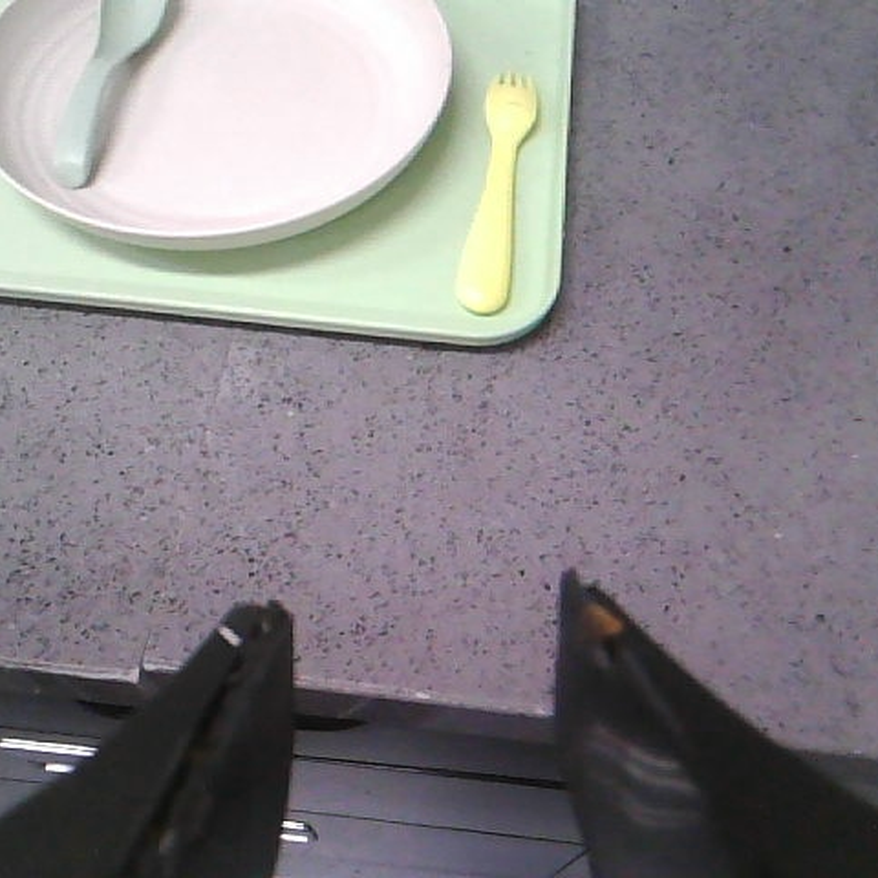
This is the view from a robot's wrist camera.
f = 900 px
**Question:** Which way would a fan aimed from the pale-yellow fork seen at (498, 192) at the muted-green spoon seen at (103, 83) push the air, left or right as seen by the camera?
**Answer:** Left.

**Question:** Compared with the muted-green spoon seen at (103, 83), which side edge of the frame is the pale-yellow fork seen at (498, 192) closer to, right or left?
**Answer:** Right.

